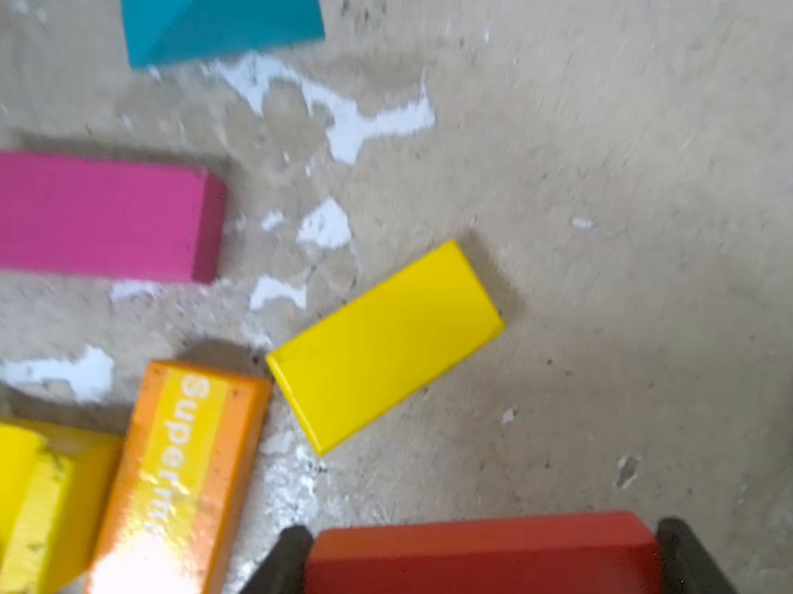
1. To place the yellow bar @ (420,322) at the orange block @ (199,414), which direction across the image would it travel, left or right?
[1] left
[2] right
1
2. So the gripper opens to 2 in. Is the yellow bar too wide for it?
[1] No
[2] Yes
1
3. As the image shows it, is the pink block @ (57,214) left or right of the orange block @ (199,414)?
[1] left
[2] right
1
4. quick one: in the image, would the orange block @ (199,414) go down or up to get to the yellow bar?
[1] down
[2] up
2
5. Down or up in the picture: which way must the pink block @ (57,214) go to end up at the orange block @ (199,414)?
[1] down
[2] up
1
